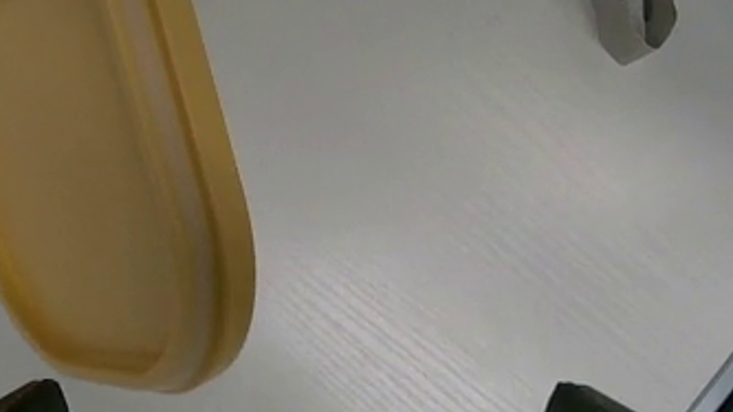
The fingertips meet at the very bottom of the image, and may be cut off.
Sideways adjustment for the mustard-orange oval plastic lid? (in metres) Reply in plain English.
For the mustard-orange oval plastic lid: 0.049 m to the left.
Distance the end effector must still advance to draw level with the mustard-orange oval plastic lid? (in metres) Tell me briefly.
Roughly 0.057 m ahead of the tips.
